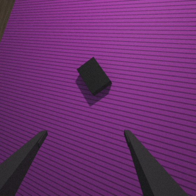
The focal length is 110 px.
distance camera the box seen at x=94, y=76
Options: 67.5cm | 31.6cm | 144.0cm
31.6cm
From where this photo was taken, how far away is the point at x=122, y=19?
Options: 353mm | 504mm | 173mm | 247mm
353mm
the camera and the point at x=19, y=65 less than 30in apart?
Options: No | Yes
Yes
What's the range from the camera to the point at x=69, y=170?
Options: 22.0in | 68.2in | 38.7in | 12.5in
12.5in
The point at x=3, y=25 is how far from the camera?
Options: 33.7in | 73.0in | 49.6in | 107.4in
73.0in
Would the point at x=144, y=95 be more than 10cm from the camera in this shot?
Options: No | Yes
Yes
